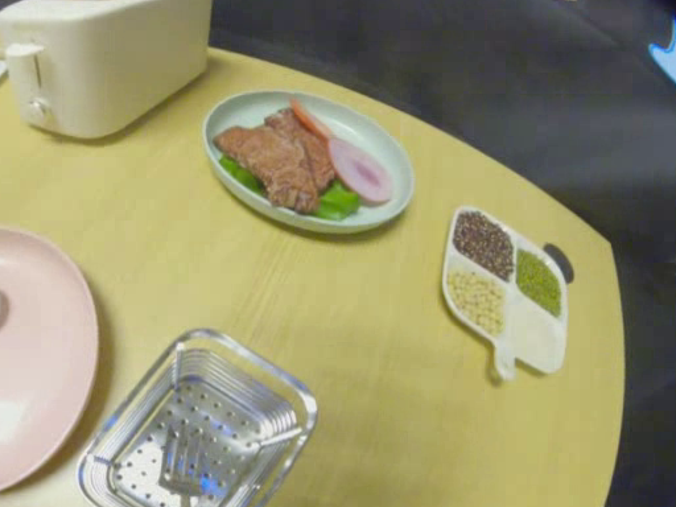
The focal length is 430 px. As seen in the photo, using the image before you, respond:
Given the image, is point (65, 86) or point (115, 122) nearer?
point (65, 86)

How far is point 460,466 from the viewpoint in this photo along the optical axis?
0.29 m

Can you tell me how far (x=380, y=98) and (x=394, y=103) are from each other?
21 mm

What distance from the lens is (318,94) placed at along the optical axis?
52.4 cm

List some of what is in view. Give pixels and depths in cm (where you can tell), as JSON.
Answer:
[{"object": "wire cutlery holder", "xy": [198, 425]}, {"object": "pink plate", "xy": [3, 390], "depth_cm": 20.3}]

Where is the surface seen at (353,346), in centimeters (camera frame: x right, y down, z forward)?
(1.3, 7.8, 31.9)

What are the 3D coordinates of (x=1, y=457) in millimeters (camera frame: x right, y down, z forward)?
(-197, 135, 172)

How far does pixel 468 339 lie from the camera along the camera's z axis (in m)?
0.36

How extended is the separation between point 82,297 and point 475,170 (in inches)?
18.74

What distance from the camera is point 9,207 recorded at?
293mm

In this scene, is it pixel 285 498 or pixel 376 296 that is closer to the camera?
pixel 285 498

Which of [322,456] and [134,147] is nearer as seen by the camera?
[322,456]

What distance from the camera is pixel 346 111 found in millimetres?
464

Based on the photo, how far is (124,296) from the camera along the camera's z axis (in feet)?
0.92

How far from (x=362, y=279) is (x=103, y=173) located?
0.25 m

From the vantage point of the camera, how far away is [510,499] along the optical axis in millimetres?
290

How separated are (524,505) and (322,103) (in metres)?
0.49

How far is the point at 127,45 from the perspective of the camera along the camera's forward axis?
30.1 cm
